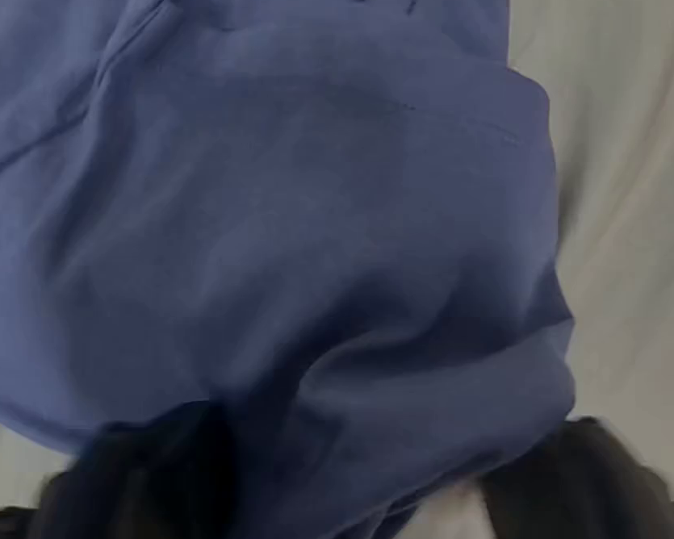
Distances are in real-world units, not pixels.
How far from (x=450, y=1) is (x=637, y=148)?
7.8 centimetres

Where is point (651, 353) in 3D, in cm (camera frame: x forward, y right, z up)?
(11.0, 8.9, -2.6)

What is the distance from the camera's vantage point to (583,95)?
4.58 inches

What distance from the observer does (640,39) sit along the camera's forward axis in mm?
114

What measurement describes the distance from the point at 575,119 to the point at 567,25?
3.3cm

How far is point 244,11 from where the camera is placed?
0.15 m

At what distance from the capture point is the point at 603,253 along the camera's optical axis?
0.11m

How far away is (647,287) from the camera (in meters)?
0.11

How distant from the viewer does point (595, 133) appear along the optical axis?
116 mm

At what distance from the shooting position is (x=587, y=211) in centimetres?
11.6

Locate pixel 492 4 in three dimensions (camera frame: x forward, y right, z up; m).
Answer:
(0.130, 0.052, 0.088)

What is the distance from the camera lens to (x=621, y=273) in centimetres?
11.2

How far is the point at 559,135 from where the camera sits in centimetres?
12.0

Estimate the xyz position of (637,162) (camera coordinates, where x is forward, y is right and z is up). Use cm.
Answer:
(11.1, 8.6, 2.9)
